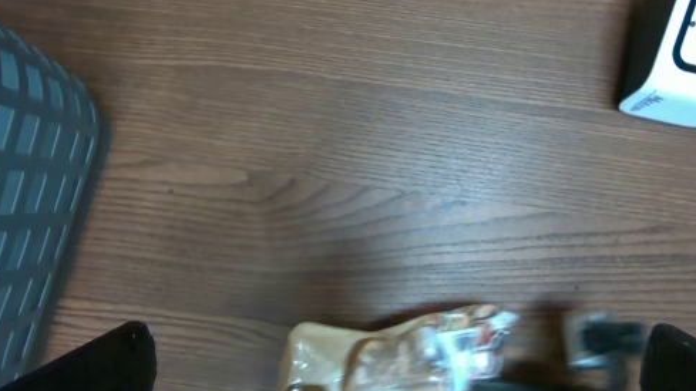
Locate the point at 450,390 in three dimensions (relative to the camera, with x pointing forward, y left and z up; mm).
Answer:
(365, -83, -156)

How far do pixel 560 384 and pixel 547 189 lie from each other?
16.8 centimetres

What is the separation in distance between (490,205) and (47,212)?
334 millimetres

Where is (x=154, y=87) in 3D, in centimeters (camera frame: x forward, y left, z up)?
(41.4, 16.6, 9.4)

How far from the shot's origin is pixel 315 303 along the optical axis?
0.398m

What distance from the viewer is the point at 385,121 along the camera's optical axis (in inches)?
15.77

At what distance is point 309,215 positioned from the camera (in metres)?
0.401

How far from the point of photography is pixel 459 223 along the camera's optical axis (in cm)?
39.3

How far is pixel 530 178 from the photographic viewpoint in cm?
39.1

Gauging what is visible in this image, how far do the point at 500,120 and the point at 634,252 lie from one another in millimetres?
166

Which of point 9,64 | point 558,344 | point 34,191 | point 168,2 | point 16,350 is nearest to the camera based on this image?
point 9,64

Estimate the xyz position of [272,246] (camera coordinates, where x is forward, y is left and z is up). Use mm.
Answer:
(402, 63, -43)

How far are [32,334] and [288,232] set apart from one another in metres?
0.200

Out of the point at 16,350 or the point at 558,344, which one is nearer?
the point at 16,350

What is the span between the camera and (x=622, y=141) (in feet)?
1.269

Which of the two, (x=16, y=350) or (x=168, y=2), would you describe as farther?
(x=168, y=2)

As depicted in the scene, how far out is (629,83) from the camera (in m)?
0.367

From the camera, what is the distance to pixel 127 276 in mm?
408

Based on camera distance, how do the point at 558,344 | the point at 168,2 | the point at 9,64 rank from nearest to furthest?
1. the point at 9,64
2. the point at 558,344
3. the point at 168,2

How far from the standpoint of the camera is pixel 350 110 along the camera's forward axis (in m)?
0.403

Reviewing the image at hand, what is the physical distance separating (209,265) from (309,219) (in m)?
0.092

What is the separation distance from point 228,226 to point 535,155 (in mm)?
273
